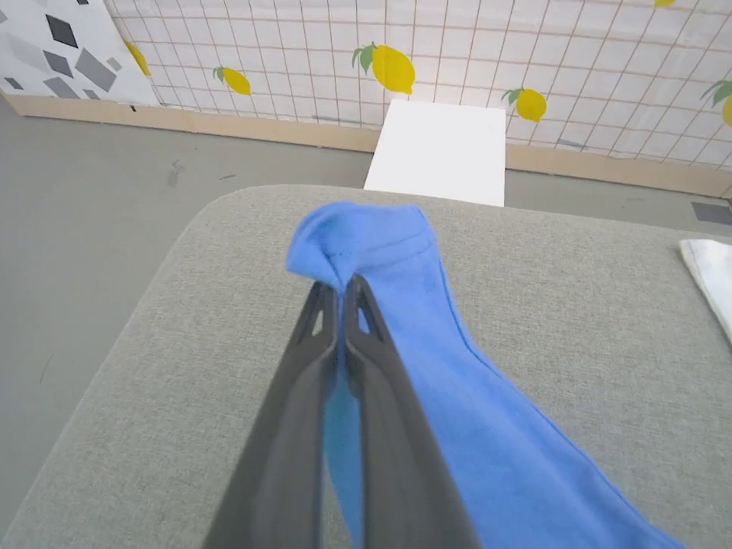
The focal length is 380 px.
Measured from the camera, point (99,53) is seventy-seven centimetres away.
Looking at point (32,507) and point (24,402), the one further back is point (24,402).
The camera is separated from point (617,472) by twenty centimetres.
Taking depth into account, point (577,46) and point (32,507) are eighty-five centimetres apart.
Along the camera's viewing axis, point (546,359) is twenty-four centimetres out.
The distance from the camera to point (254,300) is twenty-seven centimetres.
